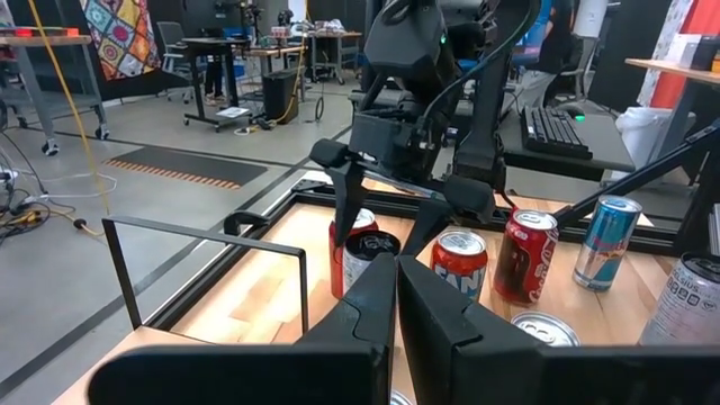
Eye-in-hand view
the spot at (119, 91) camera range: 16 ft
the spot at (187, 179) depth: 10 ft
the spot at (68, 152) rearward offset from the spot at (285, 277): 9 ft
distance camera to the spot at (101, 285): 6 ft
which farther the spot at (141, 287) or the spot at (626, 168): the spot at (141, 287)
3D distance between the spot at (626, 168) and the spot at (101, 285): 7 ft
